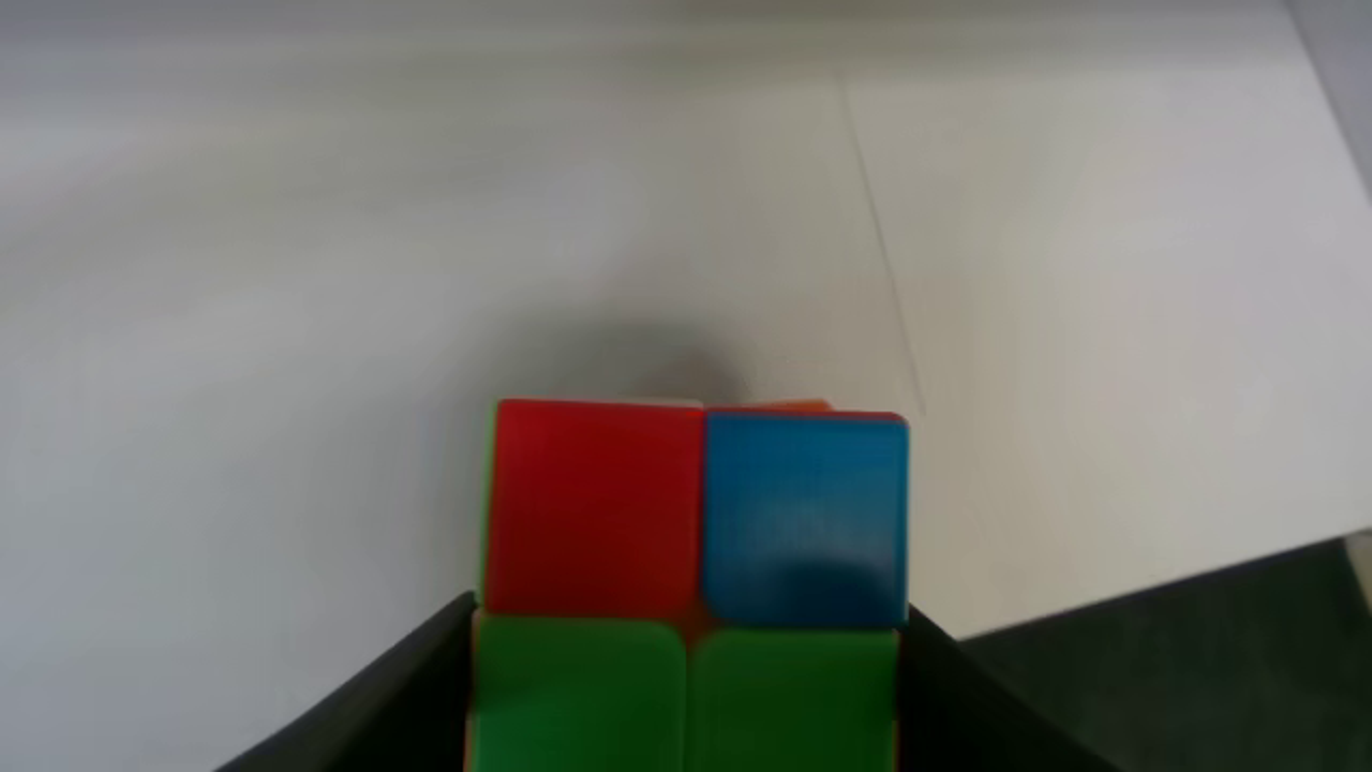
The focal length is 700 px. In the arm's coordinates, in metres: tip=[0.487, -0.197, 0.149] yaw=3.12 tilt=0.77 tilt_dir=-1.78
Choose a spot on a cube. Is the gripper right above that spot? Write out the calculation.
Cube: pixel (689, 515)
Going straight down, the gripper lands at: (684, 608)
Offset right in the picture ~ -0.003 m
Offset up in the picture ~ 0.012 m
Picture right, in the arm's axes = (cos(yaw), sin(yaw)) = (cos(3.12), sin(3.12)) = (-1.000, 0.022)
Picture up, in the arm's axes = (-sin(yaw), cos(yaw)) = (-0.022, -1.000)
Move = offset right * picture right + offset up * picture up = -0.003 * (-1.000, 0.022) + 0.012 * (-0.022, -1.000) = (0.003, -0.012) m
New position = tip + move = (0.487, -0.197) + (0.003, -0.012) = (0.490, -0.209) m
Length of the move = sqrt(0.003**2 + (-0.012)**2) = 0.012 m
Lined up (within 0.02 m)? 0.012 < 0.02, so yes
